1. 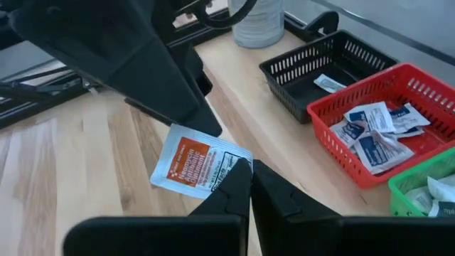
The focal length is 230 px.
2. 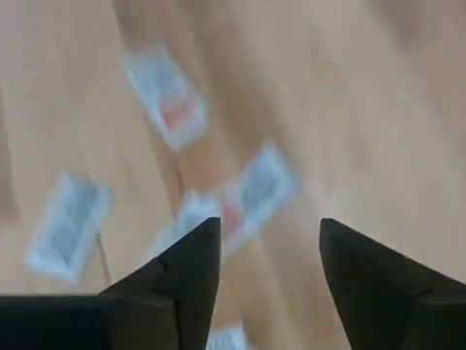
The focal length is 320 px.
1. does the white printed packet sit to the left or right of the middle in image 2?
left
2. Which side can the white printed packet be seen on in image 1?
right
